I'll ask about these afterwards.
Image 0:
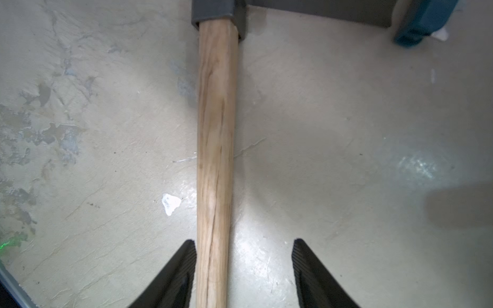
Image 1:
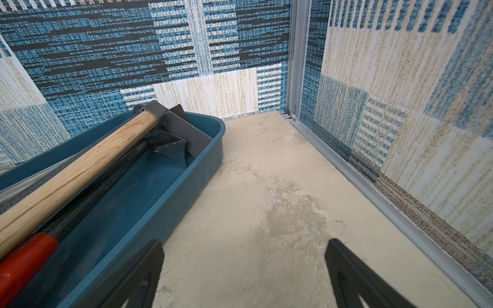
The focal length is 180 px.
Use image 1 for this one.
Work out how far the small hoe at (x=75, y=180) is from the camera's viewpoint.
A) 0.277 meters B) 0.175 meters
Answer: B) 0.175 meters
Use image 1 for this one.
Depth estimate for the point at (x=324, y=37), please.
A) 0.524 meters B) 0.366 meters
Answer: B) 0.366 meters
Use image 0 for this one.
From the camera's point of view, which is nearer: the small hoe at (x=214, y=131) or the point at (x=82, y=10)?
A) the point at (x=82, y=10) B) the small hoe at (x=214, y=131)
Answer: B) the small hoe at (x=214, y=131)
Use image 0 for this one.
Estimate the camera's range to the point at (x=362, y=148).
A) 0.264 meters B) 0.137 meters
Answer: B) 0.137 meters
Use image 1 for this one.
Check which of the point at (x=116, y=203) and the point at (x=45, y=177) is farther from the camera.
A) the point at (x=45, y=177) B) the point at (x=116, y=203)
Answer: B) the point at (x=116, y=203)
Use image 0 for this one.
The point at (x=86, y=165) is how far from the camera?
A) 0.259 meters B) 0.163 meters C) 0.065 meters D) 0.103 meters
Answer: B) 0.163 meters
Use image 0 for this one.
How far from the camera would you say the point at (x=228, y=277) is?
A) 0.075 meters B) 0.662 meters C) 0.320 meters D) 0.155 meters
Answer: D) 0.155 meters
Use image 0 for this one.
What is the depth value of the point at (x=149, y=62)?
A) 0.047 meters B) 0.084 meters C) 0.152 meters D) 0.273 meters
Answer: C) 0.152 meters
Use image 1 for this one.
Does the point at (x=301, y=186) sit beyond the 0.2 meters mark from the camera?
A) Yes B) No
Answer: A) Yes
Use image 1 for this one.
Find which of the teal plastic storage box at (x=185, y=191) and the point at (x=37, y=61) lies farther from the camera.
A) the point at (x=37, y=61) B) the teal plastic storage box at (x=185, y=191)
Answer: A) the point at (x=37, y=61)
